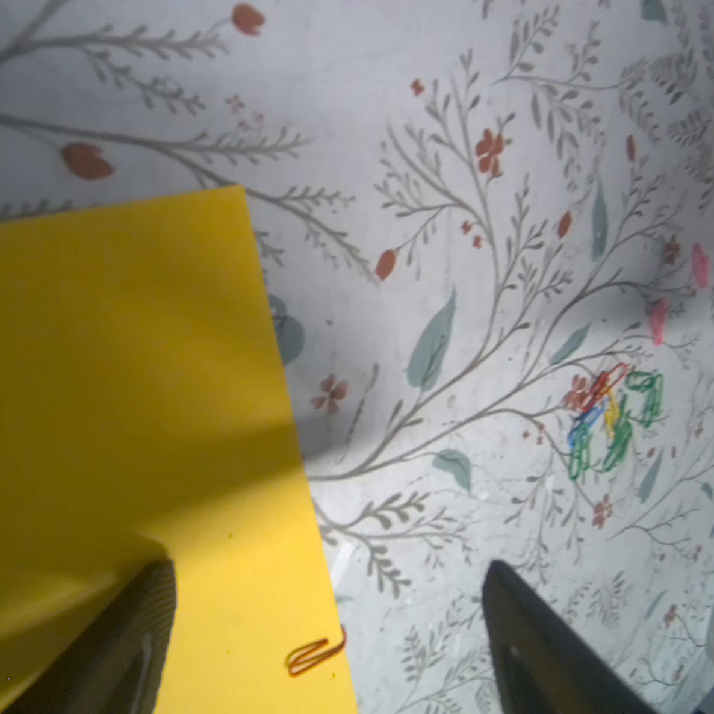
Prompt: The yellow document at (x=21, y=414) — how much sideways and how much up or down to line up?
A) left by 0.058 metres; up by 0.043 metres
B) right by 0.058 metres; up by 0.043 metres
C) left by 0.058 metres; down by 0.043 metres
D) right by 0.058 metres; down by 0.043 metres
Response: A

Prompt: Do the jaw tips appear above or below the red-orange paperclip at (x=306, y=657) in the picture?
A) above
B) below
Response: A

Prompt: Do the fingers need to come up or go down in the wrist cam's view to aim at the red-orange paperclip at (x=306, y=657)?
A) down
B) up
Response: A

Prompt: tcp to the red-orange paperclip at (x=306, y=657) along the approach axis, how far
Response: 0.009 metres

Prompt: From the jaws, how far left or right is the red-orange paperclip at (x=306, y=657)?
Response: left by 0.005 metres

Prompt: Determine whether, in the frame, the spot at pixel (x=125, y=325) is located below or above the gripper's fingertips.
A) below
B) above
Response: B

